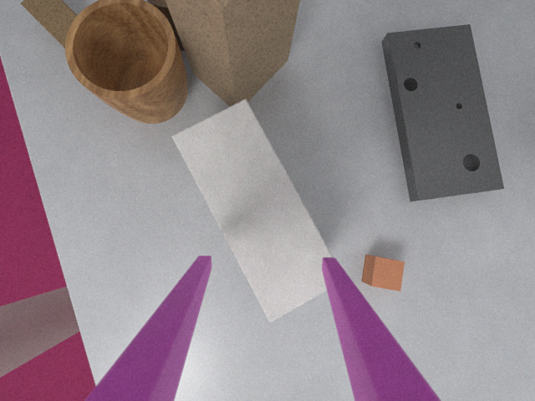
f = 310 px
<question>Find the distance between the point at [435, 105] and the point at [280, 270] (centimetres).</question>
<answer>17.4 cm</answer>
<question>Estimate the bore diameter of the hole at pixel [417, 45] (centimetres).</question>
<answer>0.6 cm</answer>
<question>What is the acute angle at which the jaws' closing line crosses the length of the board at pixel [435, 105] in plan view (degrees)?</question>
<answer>81°</answer>
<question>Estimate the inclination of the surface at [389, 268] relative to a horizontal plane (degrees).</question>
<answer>0°</answer>
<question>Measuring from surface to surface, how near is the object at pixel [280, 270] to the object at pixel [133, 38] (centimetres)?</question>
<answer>3.4 cm</answer>
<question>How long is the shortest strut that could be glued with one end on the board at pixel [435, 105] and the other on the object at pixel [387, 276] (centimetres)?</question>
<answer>4.5 cm</answer>
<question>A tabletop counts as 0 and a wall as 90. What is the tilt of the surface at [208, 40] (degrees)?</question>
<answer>90°</answer>
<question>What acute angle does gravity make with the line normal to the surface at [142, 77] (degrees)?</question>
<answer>0°</answer>
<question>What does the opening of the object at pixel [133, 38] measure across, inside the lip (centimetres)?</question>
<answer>5.4 cm</answer>
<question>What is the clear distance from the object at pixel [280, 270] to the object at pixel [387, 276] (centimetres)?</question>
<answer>3.3 cm</answer>
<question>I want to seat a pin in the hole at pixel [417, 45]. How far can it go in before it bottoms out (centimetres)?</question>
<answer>0.3 cm</answer>
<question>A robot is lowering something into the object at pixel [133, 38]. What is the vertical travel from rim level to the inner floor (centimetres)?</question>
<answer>5.2 cm</answer>
